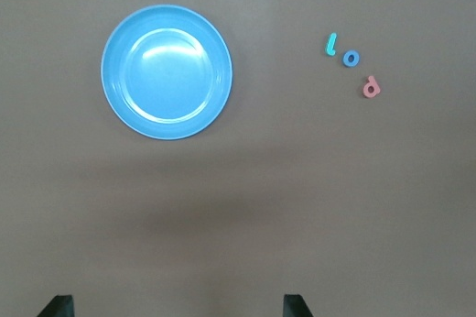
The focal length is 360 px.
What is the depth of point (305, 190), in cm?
61.5
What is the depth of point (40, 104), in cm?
56.5
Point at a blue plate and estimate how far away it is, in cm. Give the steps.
Position in the image: (166, 58)
Edges: (119, 25), (213, 119)
Size in the image = √((213 − 119)² + (119 − 25)²) = 133 px
Physical size ≈ 19.9 cm
Distance = focal length × physical size / size in the image = 360 × 19.9 / 133 = 53.9 cm
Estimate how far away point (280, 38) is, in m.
0.55
